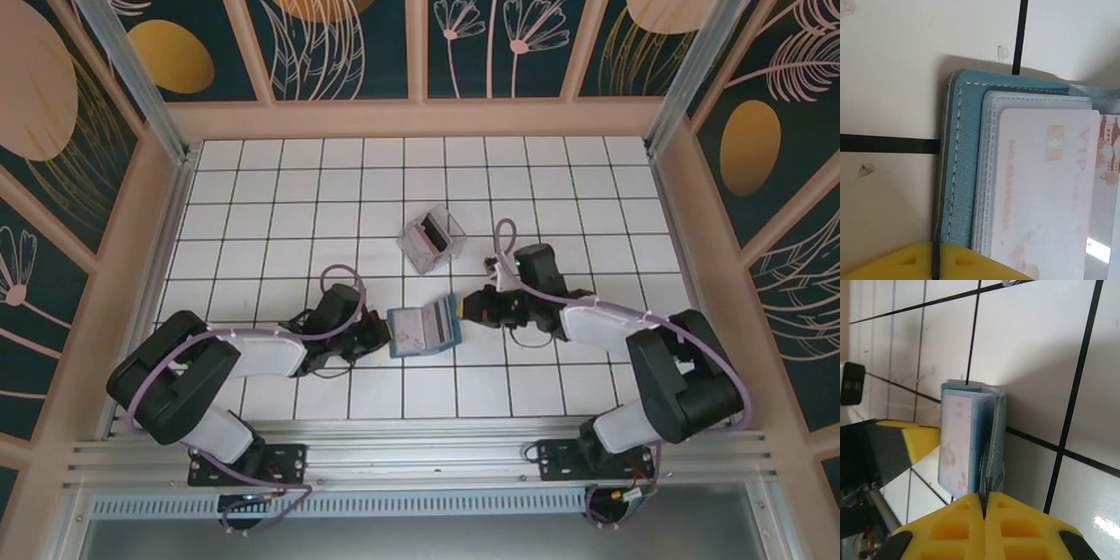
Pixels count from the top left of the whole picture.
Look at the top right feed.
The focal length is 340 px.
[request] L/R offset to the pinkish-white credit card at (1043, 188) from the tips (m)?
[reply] Right: 0.033m.
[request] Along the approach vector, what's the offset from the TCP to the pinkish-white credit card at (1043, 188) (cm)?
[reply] Approximately 1.8cm.
